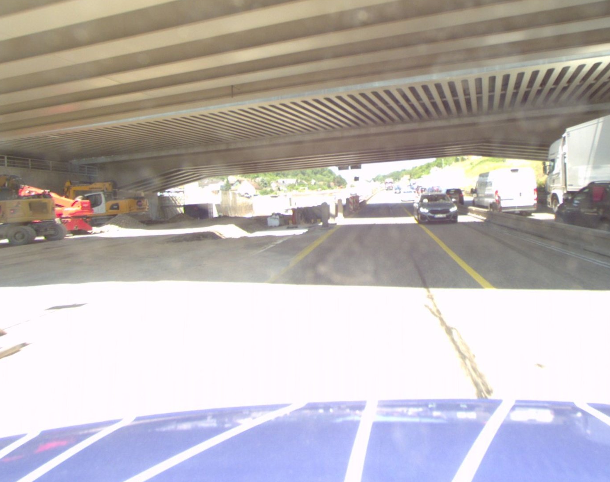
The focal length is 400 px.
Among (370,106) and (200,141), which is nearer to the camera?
(370,106)

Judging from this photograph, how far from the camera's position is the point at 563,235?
957 centimetres

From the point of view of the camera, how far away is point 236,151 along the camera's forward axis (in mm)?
41072

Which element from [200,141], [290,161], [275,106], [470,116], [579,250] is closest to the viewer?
[579,250]

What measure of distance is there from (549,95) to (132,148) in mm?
34421

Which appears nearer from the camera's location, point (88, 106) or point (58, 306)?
point (58, 306)

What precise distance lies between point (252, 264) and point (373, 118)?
1976 centimetres

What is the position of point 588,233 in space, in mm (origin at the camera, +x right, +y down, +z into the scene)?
(6498, -122, 8351)

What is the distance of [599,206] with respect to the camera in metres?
9.02

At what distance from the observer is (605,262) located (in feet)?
24.7

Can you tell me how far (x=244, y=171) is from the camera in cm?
4882

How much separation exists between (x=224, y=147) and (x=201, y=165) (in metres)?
4.29

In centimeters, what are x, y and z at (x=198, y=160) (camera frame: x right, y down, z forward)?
(-1055, -833, 4304)

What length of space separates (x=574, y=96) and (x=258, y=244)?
71.8 feet

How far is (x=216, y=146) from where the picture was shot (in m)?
40.0

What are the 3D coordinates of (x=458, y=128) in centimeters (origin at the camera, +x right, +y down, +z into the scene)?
(1291, -934, 3162)

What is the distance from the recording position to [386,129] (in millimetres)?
32764

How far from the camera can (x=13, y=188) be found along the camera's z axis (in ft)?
84.2

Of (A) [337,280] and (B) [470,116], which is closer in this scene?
(A) [337,280]

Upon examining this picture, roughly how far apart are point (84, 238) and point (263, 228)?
36.2 feet

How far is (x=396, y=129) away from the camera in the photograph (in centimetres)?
3244

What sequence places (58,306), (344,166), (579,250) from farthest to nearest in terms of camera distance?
(344,166), (579,250), (58,306)

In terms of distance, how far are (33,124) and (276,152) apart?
21.3 metres
